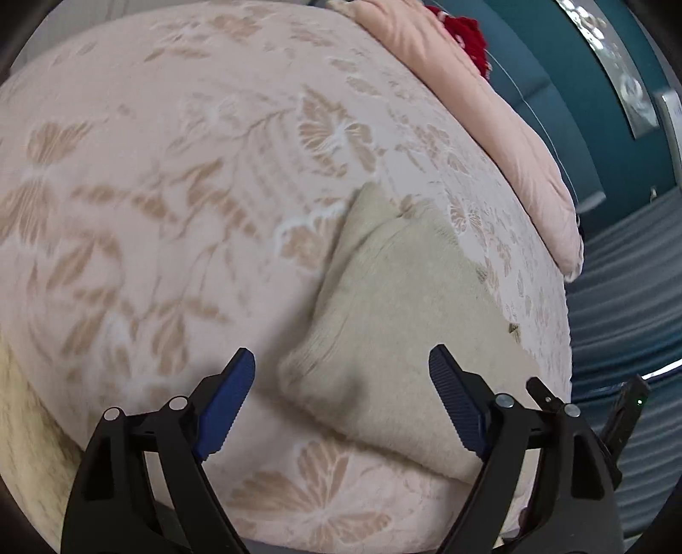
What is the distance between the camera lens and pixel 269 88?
23.0cm

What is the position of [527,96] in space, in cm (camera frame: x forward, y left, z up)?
(103.9, -118.4, 113.7)

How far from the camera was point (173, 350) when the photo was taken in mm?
119

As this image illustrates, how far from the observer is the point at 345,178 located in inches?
10.00

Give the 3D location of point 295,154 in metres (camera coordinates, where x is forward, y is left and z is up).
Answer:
(0.222, 0.042, 0.113)

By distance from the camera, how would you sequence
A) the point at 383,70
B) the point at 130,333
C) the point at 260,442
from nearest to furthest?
the point at 130,333
the point at 260,442
the point at 383,70

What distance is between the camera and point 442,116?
0.59 metres

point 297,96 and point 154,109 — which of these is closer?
point 154,109

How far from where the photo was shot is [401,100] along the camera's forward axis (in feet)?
1.47

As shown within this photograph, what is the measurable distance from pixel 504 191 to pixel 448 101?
0.36m

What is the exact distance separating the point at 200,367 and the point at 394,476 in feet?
0.59

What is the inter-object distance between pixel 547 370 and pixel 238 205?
841 mm

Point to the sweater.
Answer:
[396,323]

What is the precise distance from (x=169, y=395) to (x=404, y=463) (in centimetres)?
19.4

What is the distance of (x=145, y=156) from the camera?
0.13 meters

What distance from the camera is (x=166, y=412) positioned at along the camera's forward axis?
62mm

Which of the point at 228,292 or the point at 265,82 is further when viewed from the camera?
the point at 265,82

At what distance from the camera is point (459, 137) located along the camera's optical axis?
0.61 meters
